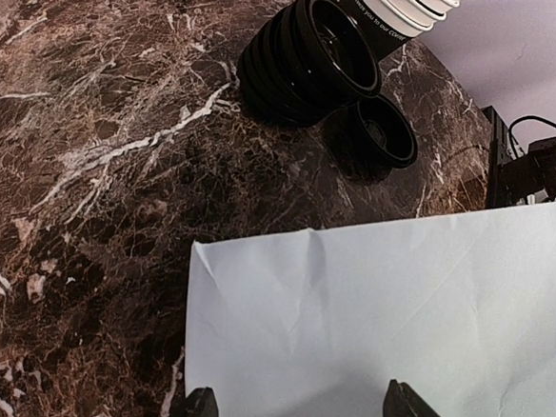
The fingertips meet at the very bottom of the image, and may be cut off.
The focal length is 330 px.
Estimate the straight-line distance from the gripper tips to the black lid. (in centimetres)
about 29.0 centimeters
